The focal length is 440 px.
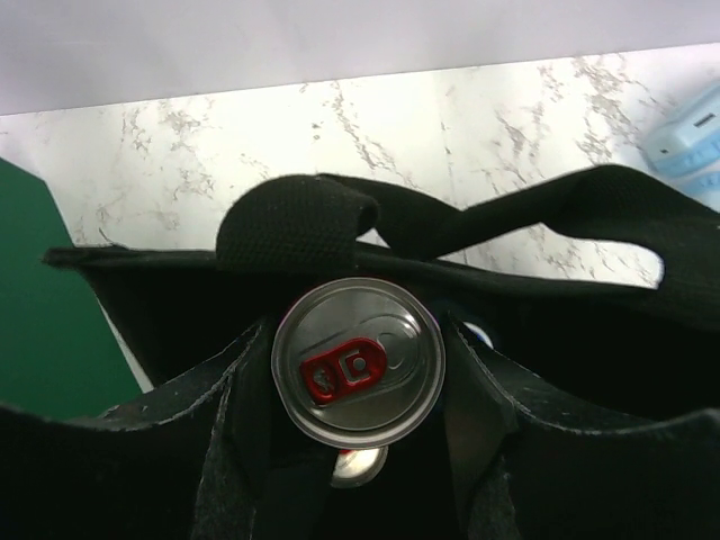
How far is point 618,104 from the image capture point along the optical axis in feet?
1.46

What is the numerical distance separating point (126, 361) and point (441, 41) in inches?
16.38

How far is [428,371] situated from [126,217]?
1.306 feet

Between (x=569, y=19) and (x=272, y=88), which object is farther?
(x=272, y=88)

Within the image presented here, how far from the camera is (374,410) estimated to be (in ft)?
0.42

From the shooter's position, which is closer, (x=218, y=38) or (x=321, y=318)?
(x=321, y=318)

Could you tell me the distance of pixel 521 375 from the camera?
0.09m

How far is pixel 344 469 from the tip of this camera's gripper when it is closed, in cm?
14.4

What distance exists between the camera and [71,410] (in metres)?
0.30

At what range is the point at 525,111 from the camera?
17.45 inches

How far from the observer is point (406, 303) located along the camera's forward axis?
126 mm

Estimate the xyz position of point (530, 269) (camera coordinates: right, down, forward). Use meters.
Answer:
(0.154, -0.002, 0.414)

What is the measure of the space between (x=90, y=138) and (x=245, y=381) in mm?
455

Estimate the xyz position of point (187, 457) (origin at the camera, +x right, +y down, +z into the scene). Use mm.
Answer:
(-27, 28, 65)

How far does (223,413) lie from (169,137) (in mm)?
429

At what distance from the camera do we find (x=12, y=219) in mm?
348

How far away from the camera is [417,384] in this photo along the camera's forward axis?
12.7cm

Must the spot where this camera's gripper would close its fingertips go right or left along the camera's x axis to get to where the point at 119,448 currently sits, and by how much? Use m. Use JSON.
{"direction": "left", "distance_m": 0.025}

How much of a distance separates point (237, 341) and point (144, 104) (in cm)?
42.6

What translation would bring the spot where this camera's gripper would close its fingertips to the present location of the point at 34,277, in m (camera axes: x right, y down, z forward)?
(-0.254, -0.014, 0.186)

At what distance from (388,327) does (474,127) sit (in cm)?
36.7

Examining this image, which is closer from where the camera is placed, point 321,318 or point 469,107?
point 321,318

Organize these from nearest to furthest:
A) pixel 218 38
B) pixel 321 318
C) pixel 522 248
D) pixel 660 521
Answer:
pixel 660 521, pixel 321 318, pixel 218 38, pixel 522 248

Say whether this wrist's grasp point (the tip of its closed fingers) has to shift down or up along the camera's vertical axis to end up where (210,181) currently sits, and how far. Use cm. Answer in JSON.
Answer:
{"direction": "up", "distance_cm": 10.7}

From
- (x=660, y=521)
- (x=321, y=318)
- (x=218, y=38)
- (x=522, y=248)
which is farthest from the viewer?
(x=522, y=248)

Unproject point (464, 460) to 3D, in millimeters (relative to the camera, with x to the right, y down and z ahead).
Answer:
(23, 45, 105)

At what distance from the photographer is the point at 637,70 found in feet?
1.48
